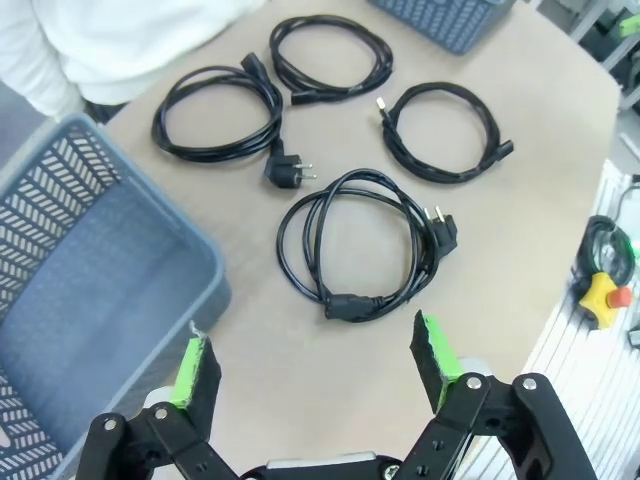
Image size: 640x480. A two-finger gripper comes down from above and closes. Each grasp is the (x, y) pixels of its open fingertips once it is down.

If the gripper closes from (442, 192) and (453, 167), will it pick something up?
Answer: Yes

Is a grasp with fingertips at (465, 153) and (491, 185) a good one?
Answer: Yes

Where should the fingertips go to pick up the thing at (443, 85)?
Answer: [[393, 95], [413, 109]]

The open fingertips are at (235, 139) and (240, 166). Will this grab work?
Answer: Yes

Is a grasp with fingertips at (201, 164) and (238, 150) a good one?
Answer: No

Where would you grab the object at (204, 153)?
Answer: [[230, 139], [235, 170]]

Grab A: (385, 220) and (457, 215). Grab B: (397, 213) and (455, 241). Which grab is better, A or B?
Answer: A

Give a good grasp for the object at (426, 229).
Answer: [[393, 277], [420, 303]]

